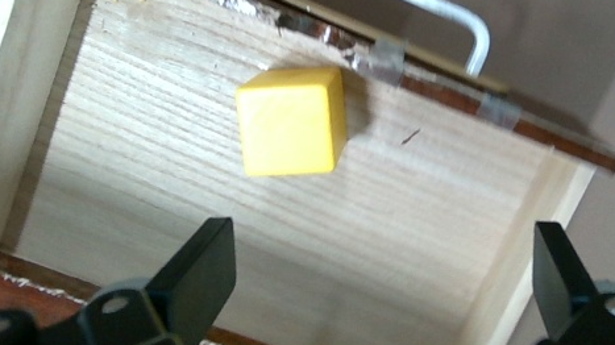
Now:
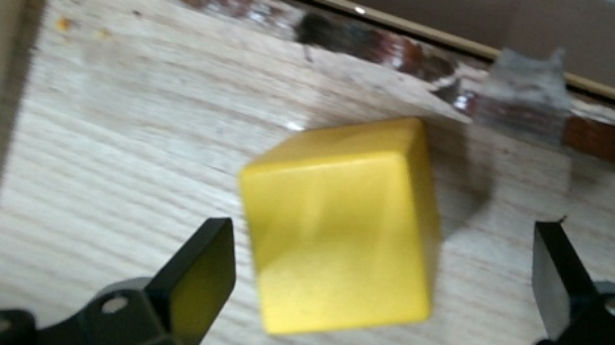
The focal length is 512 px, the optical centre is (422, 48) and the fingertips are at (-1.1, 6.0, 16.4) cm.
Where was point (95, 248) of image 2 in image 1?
[130, 132]
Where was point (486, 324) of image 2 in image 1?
[369, 188]
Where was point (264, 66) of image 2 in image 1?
[246, 29]
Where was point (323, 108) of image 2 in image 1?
[281, 57]
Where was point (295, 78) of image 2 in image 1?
[266, 38]
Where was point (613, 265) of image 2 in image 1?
[443, 158]
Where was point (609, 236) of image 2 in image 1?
[442, 142]
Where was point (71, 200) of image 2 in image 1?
[115, 102]
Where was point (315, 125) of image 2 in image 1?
[276, 67]
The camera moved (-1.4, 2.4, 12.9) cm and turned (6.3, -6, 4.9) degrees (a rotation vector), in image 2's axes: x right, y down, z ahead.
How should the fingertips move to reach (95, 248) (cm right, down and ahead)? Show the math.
Same point in image 1: (130, 132)
Lens distortion: small
Corrected for the turn = (130, 132) rotated by (-6.3, 6, -4.9) degrees = (201, 207)
Parallax in x = 201 - 95 = 106 px
Pixels from centre = 201 - 422 = -221 px
Depth = (focal length * move right - pixels from centre * move ahead) / parallax = (512 * (-1.4) - (-221) * 12.9) / 106 = (-716.8 - (-2850.9)) / 106 = 2134.1 / 106 = 20.1 cm
Right of the camera ≈ -13.0 cm
Down from the camera ≈ 8.0 cm
From the fingertips = (right, down, depth) - fingertips = (-13.0, 8.0, 20.1) - (-1.1, 6.0, 16.4) = (-11.9, 2.0, 3.7) cm
Is that point where the fingertips would close? no
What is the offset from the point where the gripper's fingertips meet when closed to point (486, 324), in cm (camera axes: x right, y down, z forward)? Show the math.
Same point in image 1: (369, 188)
Lens distortion: small
Corrected for the turn = (369, 188) rotated by (-6.3, 6, -4.9) degrees = (437, 252)
Parallax in y = 252 - 324 = -72 px
Pixels from centre = 252 - 48 = 204 px
Depth = (focal length * move down - pixels from centre * move ahead) / parallax = (512 * 2.4 - 204 * 12.9) / (-72) = (1228.8 - 2631.6) / (-72) = -1402.8 / (-72) = 19.5 cm
Right of the camera ≈ 2.5 cm
Down from the camera ≈ 10.7 cm
From the fingertips = (right, down, depth) - fingertips = (2.5, 10.7, 19.5) - (-1.1, 6.0, 16.4) = (3.6, 4.7, 3.1) cm
Is that point where the fingertips would close? no
